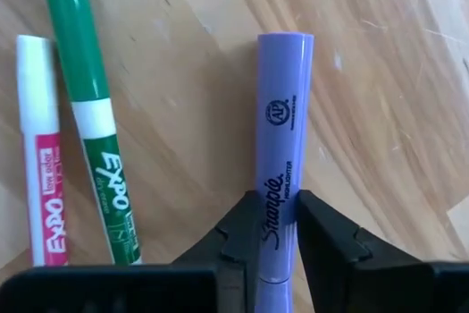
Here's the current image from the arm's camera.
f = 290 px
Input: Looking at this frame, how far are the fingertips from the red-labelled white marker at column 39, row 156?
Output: 8 cm, roughly.
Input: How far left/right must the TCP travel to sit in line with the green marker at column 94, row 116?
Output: For the green marker at column 94, row 116: 6 cm to the left.
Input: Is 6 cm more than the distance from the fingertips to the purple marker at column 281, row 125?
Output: yes
